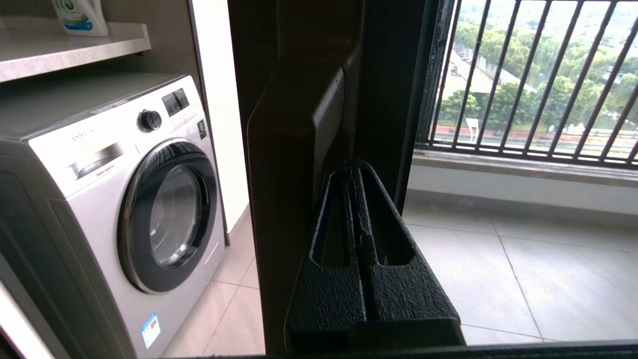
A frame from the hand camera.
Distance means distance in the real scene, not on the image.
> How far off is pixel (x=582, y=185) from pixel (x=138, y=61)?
2.218 meters.
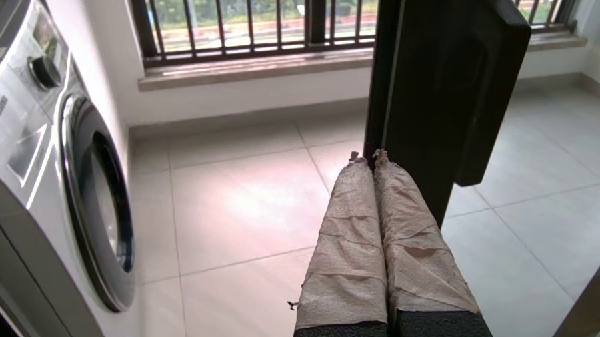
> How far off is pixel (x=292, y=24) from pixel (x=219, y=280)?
1.418 meters.
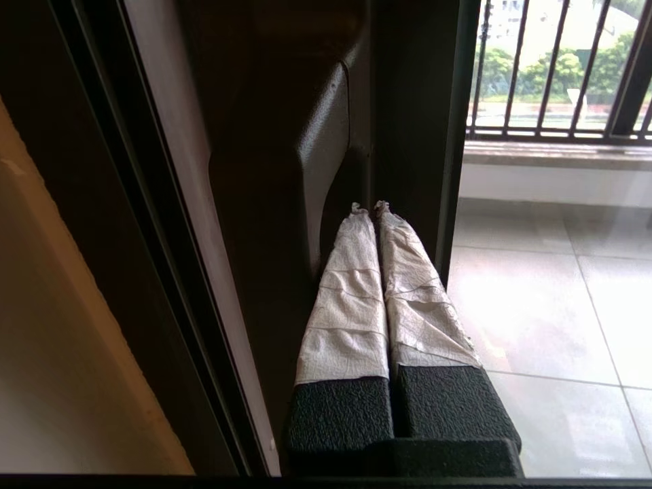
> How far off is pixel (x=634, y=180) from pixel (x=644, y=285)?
0.481 meters.
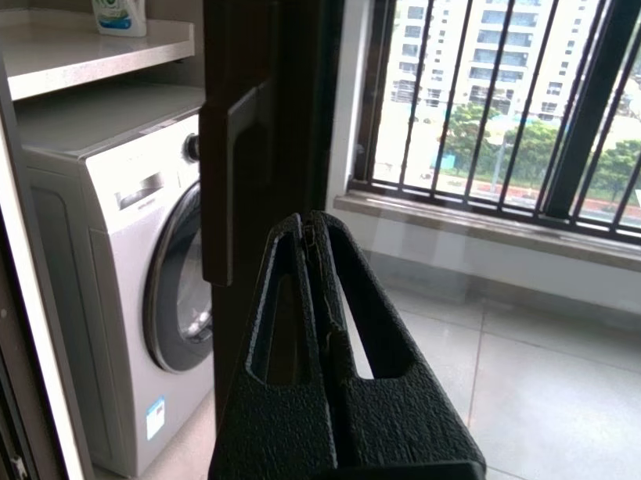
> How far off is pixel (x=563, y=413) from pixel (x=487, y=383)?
0.230 meters.
